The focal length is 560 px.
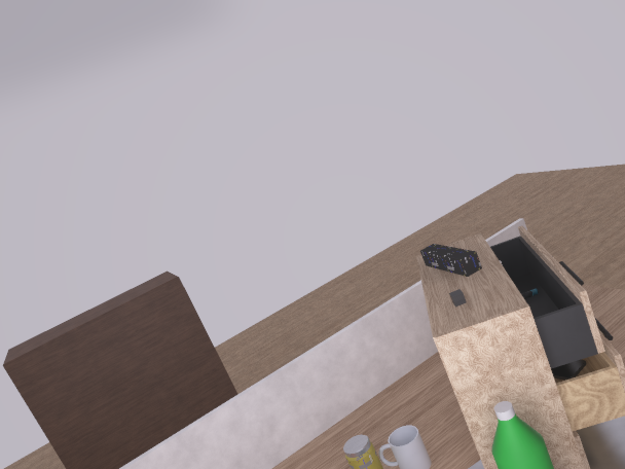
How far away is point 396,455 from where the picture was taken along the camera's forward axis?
1290 millimetres

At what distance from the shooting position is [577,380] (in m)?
0.971

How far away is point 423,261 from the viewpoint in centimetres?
136.2

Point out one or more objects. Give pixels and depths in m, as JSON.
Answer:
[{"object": "box", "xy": [451, 259], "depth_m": 1.187}, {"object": "jar", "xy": [365, 465], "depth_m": 1.264}]

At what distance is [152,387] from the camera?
8.297 ft

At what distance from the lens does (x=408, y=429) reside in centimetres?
133.5

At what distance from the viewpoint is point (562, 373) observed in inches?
45.27

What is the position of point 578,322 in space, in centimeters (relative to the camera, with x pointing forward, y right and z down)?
(94.2, 46.6, 15.5)

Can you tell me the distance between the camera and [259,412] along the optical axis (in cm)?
155.2

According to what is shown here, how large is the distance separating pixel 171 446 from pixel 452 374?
0.835 metres

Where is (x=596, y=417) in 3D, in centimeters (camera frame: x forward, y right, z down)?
(98.5, 52.3, 33.7)

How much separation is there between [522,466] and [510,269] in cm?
60.5

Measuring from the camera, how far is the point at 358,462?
1.263 meters
